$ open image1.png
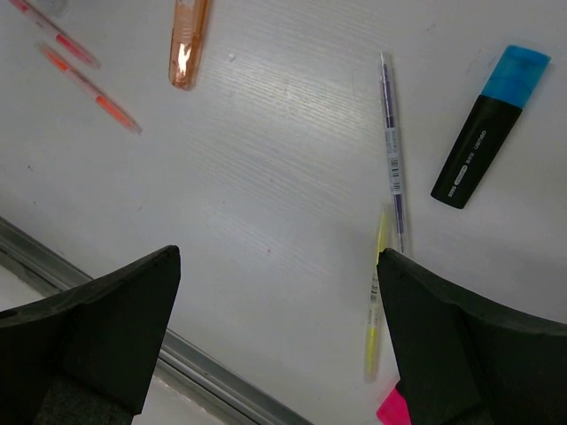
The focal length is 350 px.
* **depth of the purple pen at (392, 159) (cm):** 25.3
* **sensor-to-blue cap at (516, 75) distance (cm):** 21.0
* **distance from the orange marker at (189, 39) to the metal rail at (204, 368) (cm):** 31.7
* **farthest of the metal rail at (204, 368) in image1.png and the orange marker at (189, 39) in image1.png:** metal rail
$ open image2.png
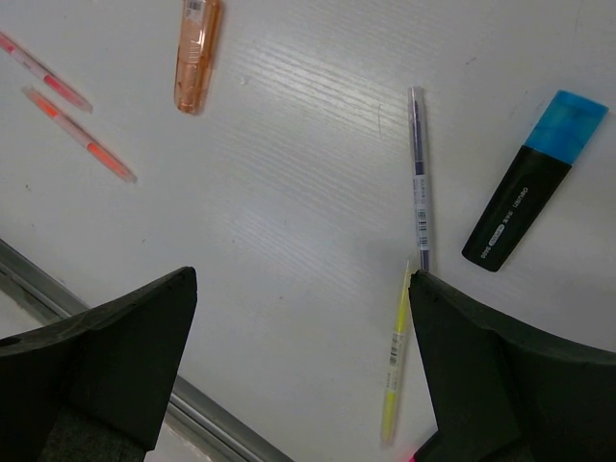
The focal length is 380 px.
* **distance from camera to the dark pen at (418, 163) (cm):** 23.7
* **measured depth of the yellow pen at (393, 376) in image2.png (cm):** 27.3
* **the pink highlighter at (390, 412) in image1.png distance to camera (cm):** 28.1
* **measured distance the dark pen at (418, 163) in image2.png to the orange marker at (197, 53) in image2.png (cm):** 17.8
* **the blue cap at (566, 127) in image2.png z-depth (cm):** 19.5
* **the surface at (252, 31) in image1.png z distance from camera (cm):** 27.9
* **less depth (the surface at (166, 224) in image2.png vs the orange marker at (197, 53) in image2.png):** orange marker at (197, 53) in image2.png
